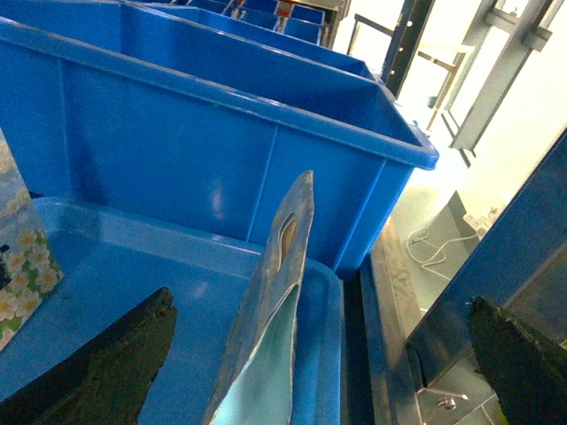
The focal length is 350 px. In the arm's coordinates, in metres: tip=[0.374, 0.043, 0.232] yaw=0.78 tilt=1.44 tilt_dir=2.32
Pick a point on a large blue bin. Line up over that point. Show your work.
Large blue bin: at (198, 139)
Where the gripper would land: below the picture
Offset right in the picture: about -0.083 m
Offset up in the picture: about 0.229 m
Picture right, in the arm's axes = (cos(yaw), sin(yaw)) = (cos(0.78), sin(0.78)) = (0.711, 0.703)
Picture up, in the arm's axes = (-sin(yaw), cos(yaw)) = (-0.703, 0.711)
Move = offset right * picture right + offset up * picture up = -0.083 * (0.711, 0.703) + 0.229 * (-0.703, 0.711) = (-0.220, 0.104) m
New position = tip + move = (0.374, 0.043) + (-0.220, 0.104) = (0.154, 0.147) m
Distance to move = sqrt((-0.220)^2 + 0.104^2) = 0.243 m
Lined up before moving (within 0.02 m)? 0.243 >= 0.02, so no
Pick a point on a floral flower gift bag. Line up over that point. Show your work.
Floral flower gift bag: at (30, 272)
Where the gripper would land: below the picture
Offset right in the picture: about -0.189 m
Offset up in the picture: about 0.124 m
Picture right, in the arm's axes = (cos(yaw), sin(yaw)) = (cos(0.78), sin(0.78)) = (0.711, 0.703)
Picture up, in the arm's axes = (-sin(yaw), cos(yaw)) = (-0.703, 0.711)
Move = offset right * picture right + offset up * picture up = -0.189 * (0.711, 0.703) + 0.124 * (-0.703, 0.711) = (-0.222, -0.045) m
New position = tip + move = (0.374, 0.043) + (-0.222, -0.045) = (0.152, -0.002) m
Distance to move = sqrt((-0.222)^2 + (-0.045)^2) = 0.227 m
Lined up before moving (within 0.02 m)? 0.227 >= 0.02, so no
